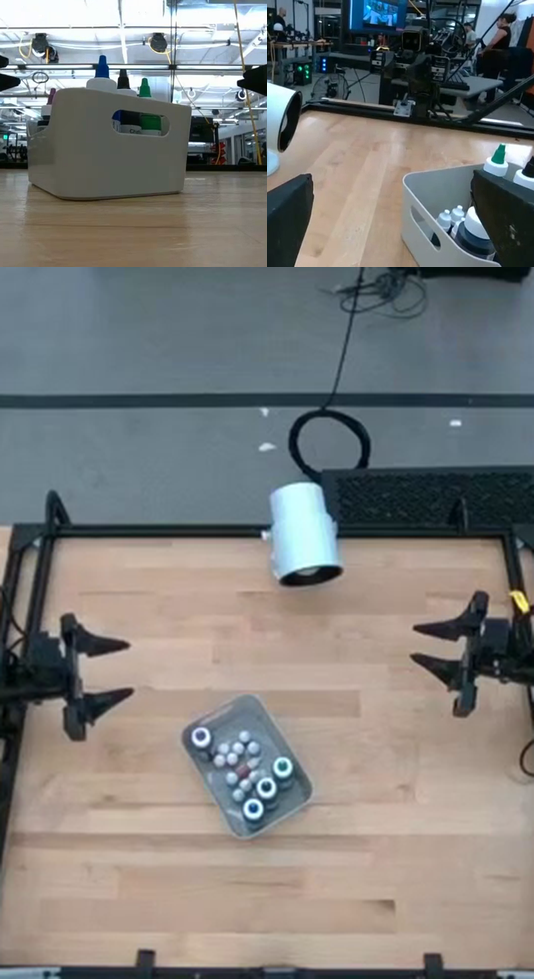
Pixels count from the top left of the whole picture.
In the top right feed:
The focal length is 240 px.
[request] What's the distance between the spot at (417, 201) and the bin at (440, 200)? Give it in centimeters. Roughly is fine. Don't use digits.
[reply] Ten centimetres
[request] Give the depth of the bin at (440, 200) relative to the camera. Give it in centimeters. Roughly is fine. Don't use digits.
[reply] Thirty-six centimetres
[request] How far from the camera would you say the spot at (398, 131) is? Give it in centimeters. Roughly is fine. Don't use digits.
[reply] Sixty-seven centimetres
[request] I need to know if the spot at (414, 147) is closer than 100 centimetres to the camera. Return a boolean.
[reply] True
